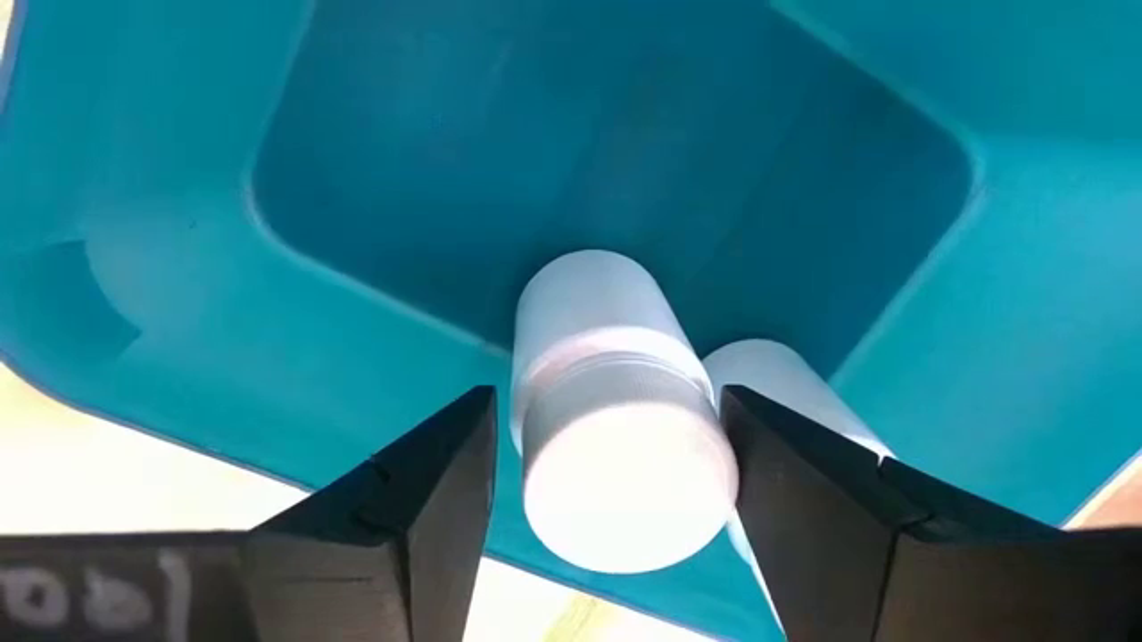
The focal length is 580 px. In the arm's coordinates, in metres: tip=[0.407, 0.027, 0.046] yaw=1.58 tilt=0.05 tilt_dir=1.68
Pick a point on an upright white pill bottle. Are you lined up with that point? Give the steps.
Upright white pill bottle: pixel (614, 428)
Going straight down, the gripper lands at: (623, 414)
Error right in the picture ≈ -0.005 m
Error up in the picture ≈ 0.010 m (as if seen from straight overhead; perspective puts the point's pixel below the landing spot)
Picture right, in the arm's axes = (cos(yaw), sin(yaw)) = (cos(1.58), sin(1.58)) = (-0.009, 1.000)
Picture up, in the arm's axes = (-sin(yaw), cos(yaw)) = (-1.000, -0.009)
Move = error right * picture right + error up * picture up = -0.005 * (-0.009, 1.000) + 0.010 * (-1.000, -0.009) = (-0.010, -0.005) m
Goal = tip + move = (0.407, 0.027) + (-0.010, -0.005) = (0.397, 0.022) m
Length of the move = sqrt((-0.010)^2 + (-0.005)^2) = 0.011 m
Lined up (within 0.02 m)? 0.011 < 0.02, so yes
